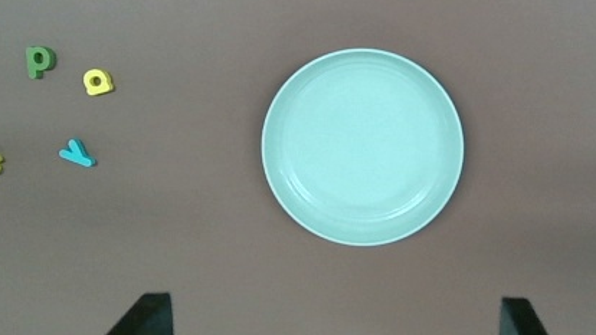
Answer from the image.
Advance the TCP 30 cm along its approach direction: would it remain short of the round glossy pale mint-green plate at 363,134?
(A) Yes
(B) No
(A)

